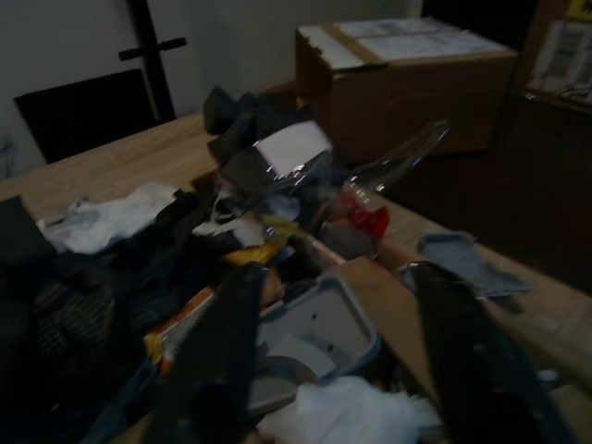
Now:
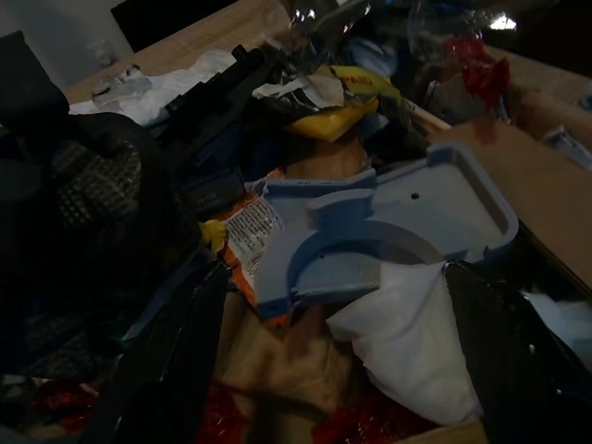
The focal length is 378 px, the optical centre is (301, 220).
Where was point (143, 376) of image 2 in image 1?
on the gripper
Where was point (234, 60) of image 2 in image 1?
[173, 198]
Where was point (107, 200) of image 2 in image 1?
[84, 331]
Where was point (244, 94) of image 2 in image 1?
[184, 231]
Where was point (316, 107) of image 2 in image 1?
[243, 245]
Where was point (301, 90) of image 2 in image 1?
[231, 231]
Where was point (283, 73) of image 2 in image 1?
[217, 217]
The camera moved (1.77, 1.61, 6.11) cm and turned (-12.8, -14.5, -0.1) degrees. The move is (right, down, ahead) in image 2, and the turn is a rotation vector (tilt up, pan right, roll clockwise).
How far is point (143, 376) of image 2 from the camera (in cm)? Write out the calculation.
Same point in image 1: it moves with the camera, so can't triangulate
Depth by eye ≈ 6.8 cm
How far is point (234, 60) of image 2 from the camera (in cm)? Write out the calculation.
Same point in image 1: (173, 198)
Lens distortion: small
Without the rotation = (173, 198) rotated by (12.8, 14.5, 0.1) degrees = (271, 114)
Disparity in y = 114 - 60 = 54 px
Pixels from centre = 114 - 220 = -106 px
Depth = (focal length * move down - pixels from centre * move ahead) / disparity = (378 * 1.61 - (-106) * 6.11) / 54 = (608.58 - (-647.66)) / 54 = 1256.24 / 54 = 23.3 cm
